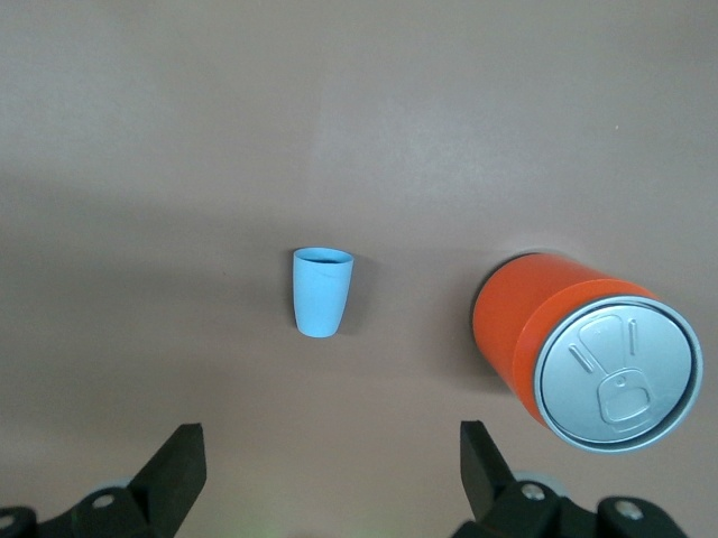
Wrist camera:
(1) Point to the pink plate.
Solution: No pink plate visible.
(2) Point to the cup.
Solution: (322, 291)
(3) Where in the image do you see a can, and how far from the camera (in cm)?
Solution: (583, 349), 41.1 cm
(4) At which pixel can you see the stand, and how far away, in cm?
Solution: No stand visible.
